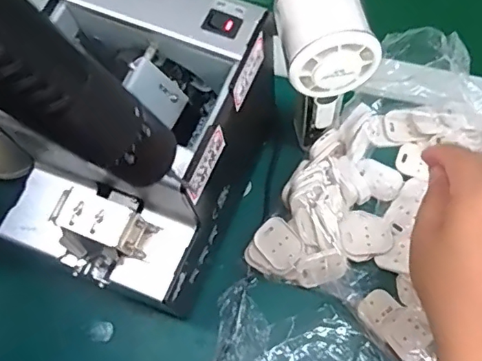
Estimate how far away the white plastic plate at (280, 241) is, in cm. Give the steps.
Edges: (263, 223), (294, 267)
Real size ≈ 4.2 cm
Size in the image = sqrt((294 - 263)^2 + (267 - 223)^2) = 54 px
Focal length ≈ 510 px
Depth = focal length * real size / size in the image = 510 * 4.2 / 54 = 39.7 cm
